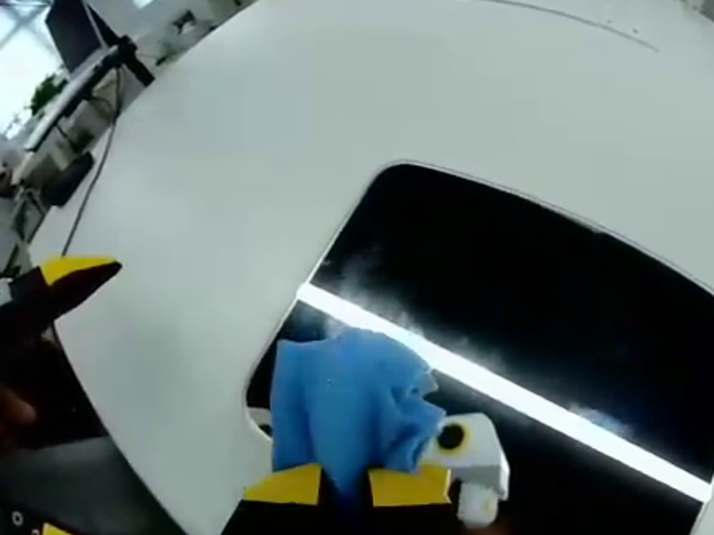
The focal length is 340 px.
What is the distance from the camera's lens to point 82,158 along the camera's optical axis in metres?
0.385

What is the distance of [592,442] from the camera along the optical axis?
3.94 inches

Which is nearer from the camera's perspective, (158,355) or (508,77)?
(158,355)

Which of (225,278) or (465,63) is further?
(465,63)

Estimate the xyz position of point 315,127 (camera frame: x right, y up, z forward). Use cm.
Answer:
(-2.8, 10.6, 24.0)

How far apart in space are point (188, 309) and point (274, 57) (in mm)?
317

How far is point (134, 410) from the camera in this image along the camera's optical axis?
0.169 meters

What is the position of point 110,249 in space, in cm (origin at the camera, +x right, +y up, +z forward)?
(-22.8, 2.5, 25.7)

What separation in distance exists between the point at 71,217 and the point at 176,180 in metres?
0.231

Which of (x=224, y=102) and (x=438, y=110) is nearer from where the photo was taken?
(x=438, y=110)

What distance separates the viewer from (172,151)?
0.299m

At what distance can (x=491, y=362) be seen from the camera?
5.08 inches

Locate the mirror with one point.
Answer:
(550, 357)

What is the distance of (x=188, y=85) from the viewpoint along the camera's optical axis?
1.293 ft

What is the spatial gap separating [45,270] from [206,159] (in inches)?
6.82

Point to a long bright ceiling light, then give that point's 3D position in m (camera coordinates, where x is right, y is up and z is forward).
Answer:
[518,397], at (0.067, -0.050, 0.119)

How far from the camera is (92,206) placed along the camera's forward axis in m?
0.322

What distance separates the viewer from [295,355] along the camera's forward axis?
12.7 cm

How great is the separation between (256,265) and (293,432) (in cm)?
10.6

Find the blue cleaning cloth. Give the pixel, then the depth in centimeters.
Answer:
[349, 408], 10.4 centimeters
